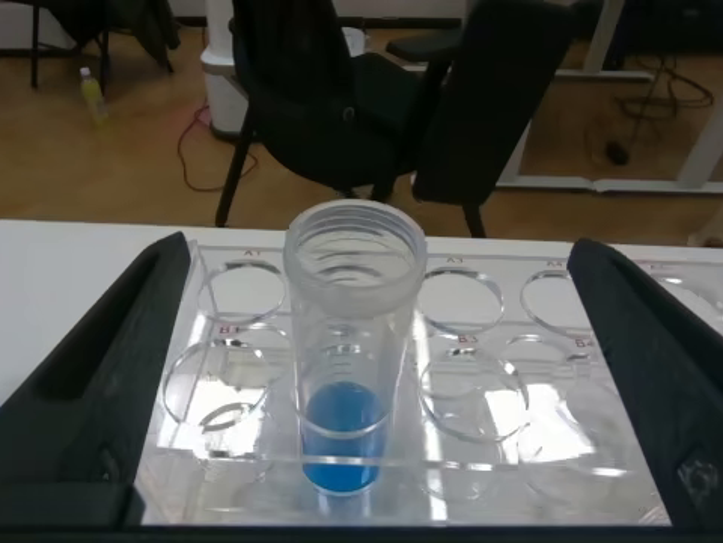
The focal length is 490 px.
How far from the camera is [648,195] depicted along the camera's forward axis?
159.6cm

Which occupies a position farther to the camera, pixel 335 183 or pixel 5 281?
pixel 335 183

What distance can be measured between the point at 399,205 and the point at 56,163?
1229mm

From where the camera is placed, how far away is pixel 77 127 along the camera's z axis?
6.152ft

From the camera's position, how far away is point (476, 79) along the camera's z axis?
716 millimetres

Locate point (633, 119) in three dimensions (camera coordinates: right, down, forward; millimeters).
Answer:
(1094, -611, 1995)

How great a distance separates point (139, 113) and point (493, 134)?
1667 mm

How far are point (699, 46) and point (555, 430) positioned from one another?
3.156m

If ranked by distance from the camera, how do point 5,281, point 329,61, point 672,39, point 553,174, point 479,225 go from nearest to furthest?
point 5,281 → point 329,61 → point 479,225 → point 553,174 → point 672,39

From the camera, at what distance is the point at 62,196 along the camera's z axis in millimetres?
1535

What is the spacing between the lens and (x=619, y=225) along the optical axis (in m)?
1.480

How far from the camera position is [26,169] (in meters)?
1.651

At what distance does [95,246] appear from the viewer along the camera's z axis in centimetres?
27.7

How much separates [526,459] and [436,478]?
3.6cm

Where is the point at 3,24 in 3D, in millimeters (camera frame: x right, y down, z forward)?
(-1771, -1220, 2308)

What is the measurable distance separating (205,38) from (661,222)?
2.364 metres

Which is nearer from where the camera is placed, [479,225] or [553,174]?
[479,225]

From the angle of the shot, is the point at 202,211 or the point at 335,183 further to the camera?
the point at 202,211

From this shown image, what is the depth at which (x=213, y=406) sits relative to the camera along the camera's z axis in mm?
199

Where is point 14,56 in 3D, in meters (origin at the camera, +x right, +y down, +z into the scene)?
(-1.774, -1.097, 2.385)

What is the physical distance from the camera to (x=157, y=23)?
83.26 inches

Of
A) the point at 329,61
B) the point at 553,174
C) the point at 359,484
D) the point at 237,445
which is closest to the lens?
the point at 359,484

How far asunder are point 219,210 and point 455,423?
4.035 ft
